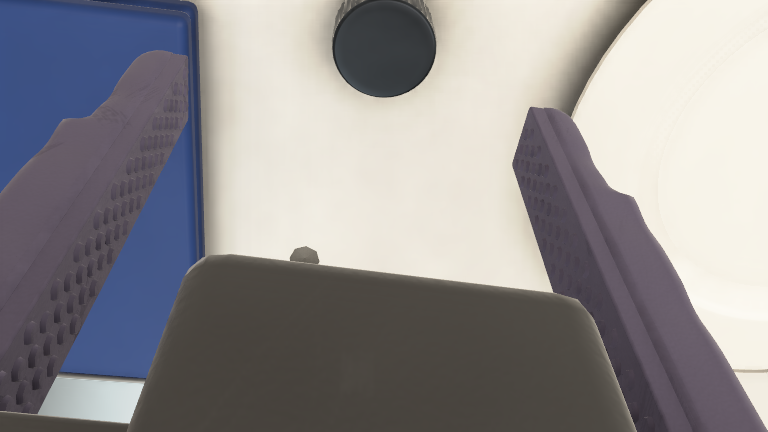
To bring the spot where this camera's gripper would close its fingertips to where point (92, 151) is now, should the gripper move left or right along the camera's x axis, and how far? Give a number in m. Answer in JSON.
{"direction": "left", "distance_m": 0.043}

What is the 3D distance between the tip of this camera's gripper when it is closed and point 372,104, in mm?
71

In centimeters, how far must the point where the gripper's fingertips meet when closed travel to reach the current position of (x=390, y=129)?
7.6

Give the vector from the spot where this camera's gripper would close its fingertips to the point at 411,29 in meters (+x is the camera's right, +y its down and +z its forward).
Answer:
(0.014, -0.030, 0.037)

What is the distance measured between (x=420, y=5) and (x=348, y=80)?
0.103 ft

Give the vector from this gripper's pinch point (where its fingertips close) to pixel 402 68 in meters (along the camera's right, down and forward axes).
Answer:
(0.012, -0.020, 0.044)

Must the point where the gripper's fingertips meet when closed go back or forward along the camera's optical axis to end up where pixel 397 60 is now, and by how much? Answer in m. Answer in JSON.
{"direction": "forward", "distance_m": 0.042}

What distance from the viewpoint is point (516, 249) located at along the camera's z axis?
0.27m

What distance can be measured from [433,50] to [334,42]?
30 mm

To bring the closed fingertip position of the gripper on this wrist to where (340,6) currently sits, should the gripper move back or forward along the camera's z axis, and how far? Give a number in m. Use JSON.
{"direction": "forward", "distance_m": 0.051}

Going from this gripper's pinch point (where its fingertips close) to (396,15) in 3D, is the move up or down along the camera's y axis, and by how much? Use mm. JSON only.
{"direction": "up", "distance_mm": 34}

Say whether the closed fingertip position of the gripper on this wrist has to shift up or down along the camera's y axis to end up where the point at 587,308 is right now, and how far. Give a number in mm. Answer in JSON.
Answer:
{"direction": "down", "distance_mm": 41}

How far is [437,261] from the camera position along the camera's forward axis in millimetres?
276

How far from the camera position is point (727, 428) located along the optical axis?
0.286ft

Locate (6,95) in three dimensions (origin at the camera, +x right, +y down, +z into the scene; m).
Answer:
(-0.117, -0.037, 0.213)

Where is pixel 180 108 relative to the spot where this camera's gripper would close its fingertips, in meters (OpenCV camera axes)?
(-0.040, 0.001, -0.012)

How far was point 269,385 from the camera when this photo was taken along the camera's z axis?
1.60 inches

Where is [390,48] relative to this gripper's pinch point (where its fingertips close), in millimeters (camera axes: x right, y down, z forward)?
(8, -25, 40)

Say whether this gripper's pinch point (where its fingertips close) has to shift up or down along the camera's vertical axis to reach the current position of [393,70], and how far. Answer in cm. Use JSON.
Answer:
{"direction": "up", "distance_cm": 2.0}

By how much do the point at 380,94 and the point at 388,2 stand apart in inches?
1.14
